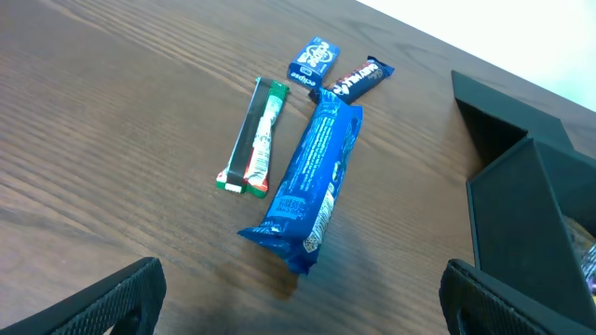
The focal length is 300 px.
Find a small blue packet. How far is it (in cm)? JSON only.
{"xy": [313, 60], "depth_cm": 33.8}
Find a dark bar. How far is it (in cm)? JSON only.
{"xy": [358, 79], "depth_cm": 34.9}
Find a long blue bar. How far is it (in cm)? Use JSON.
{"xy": [311, 181], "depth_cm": 20.9}
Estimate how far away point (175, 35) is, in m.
0.330
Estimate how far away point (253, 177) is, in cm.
23.4
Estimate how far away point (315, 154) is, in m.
0.226
